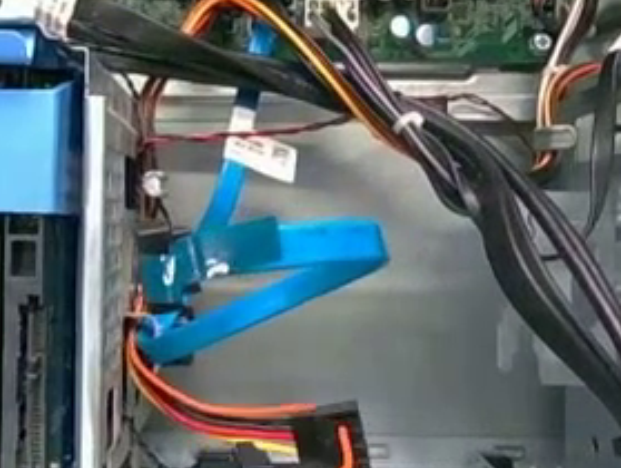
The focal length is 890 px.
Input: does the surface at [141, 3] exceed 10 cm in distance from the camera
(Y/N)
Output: Y
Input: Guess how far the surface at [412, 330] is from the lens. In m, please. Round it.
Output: 0.35 m
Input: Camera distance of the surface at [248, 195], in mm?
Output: 344 mm
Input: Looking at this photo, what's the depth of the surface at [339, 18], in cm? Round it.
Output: 29 cm
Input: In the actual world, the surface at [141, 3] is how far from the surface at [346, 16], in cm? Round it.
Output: 8 cm
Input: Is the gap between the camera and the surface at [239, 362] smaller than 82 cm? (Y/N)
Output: Y
